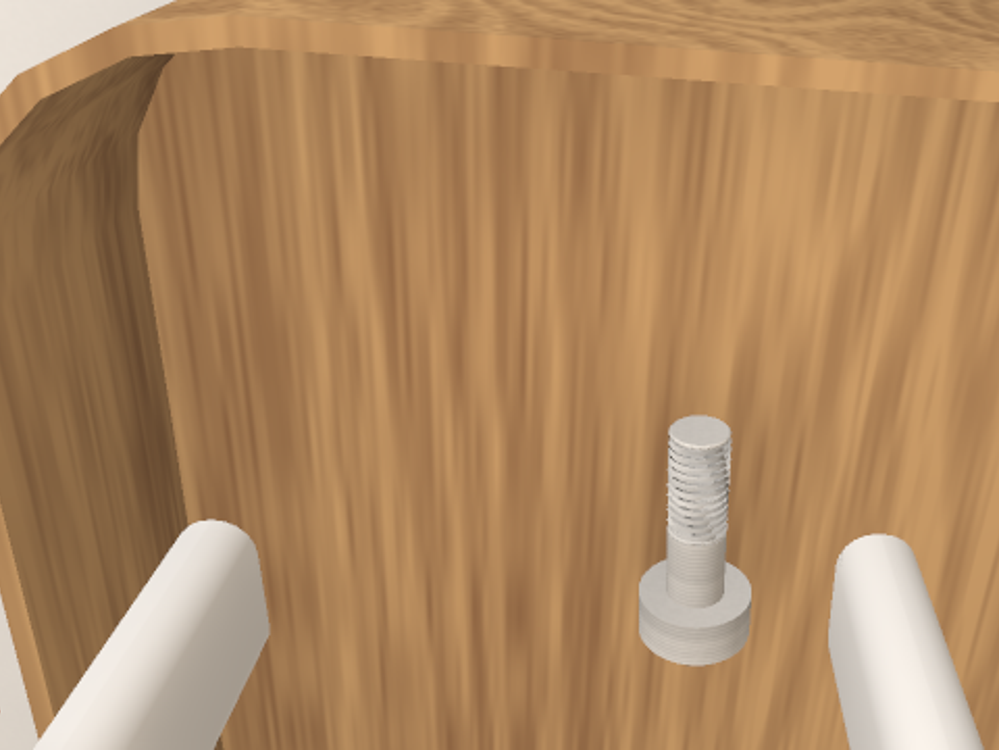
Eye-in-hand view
The bolt, left of the hand or right of it? right
What forward advance puts the fingertips level with the tray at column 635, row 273? Measure in inches. Just the number. 1.3
To get my fingers lined up with the tray, which way and how far do I move sideways? Measure in inches. Just the number. Use signs: + is left. -0.3
how much further forward from fingertips to the bolt
Measure in inches. Just the number. 0.9
